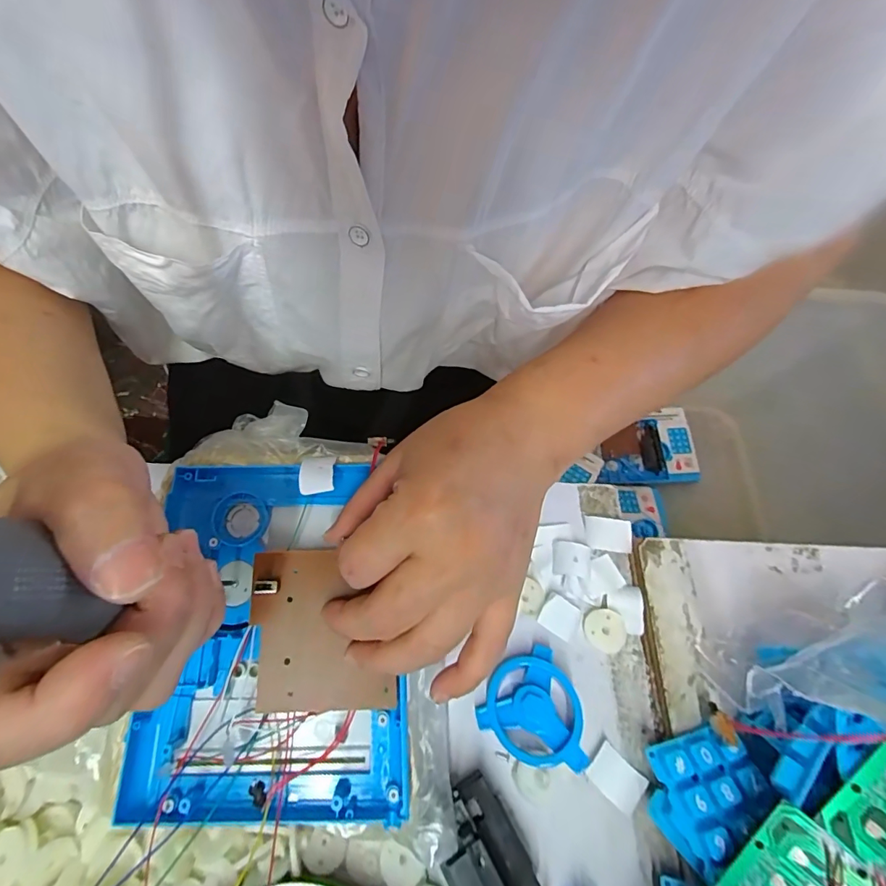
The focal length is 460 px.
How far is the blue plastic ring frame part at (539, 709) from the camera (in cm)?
25.0
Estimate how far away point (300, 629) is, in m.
0.23
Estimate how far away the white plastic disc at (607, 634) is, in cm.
27.1
